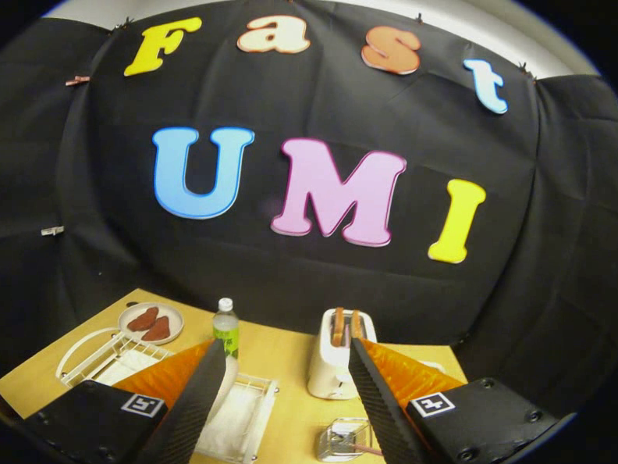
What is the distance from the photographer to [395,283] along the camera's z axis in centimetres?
75.4

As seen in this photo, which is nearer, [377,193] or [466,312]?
[377,193]

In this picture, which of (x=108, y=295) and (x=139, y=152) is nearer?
(x=139, y=152)

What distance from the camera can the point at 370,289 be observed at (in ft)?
2.485

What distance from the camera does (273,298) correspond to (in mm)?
766

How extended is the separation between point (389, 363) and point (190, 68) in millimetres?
960

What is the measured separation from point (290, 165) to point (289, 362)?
1.965 ft

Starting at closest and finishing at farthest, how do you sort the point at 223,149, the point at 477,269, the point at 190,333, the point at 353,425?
the point at 353,425
the point at 190,333
the point at 223,149
the point at 477,269

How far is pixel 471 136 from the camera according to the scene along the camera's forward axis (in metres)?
0.654

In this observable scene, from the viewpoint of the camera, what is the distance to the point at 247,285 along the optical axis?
75.8 cm

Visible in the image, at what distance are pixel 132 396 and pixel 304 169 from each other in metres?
0.683

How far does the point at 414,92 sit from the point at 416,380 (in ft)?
2.742

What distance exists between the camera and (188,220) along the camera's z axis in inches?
28.19

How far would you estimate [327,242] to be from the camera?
72.8cm

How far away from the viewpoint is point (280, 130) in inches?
26.02

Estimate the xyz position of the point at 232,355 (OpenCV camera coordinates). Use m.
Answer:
(-0.176, 0.333, 0.520)

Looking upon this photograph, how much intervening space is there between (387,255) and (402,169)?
0.294 meters

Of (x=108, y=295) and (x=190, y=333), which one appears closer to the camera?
(x=190, y=333)

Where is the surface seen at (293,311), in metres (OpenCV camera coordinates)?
(-0.049, 0.288, 0.775)

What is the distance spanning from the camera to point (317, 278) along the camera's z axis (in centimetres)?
75.0

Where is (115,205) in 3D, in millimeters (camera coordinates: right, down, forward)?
(-679, -115, 710)

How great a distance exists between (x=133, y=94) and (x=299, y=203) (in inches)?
30.39

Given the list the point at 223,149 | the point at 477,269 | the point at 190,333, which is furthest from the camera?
the point at 477,269
